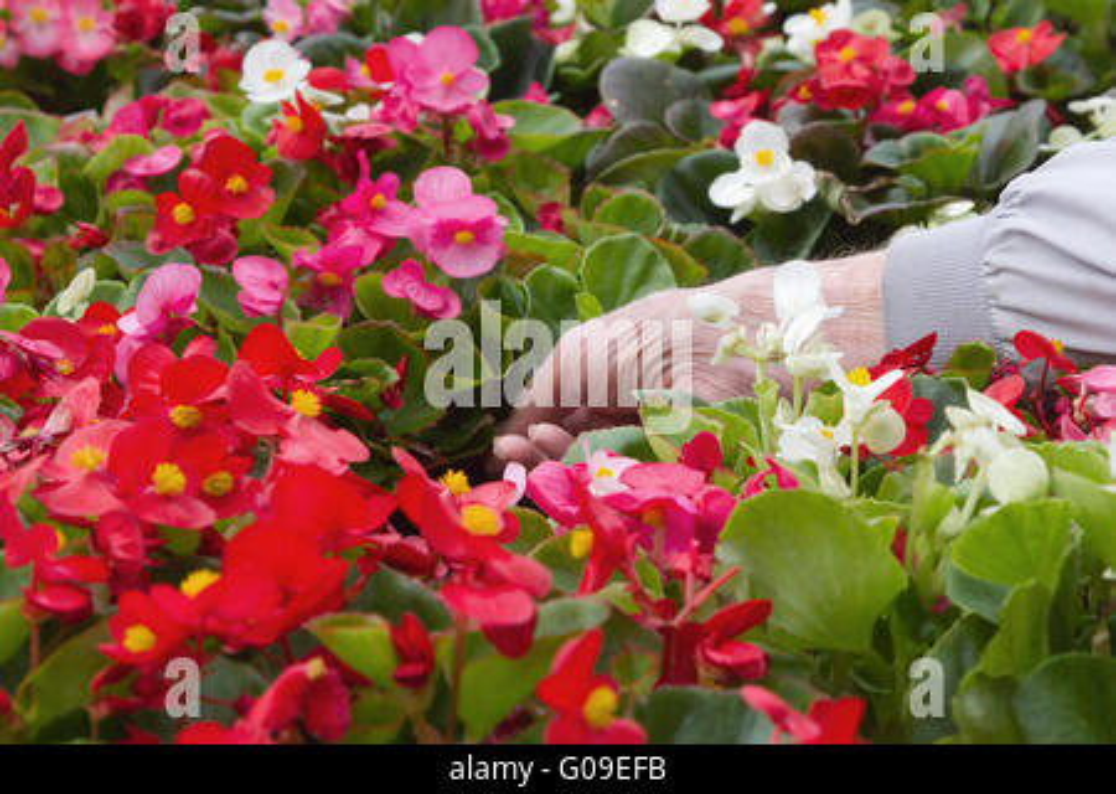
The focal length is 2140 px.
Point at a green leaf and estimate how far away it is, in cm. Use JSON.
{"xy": [814, 566], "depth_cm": 78.5}
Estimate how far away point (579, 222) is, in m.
1.31
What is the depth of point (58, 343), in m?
0.95
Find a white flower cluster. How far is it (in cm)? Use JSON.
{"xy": [765, 174], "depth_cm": 131.0}
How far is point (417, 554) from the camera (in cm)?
80.3
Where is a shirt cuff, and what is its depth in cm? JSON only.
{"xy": [938, 289], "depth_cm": 112.7}
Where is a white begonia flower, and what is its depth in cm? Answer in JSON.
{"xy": [789, 326], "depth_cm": 91.7}
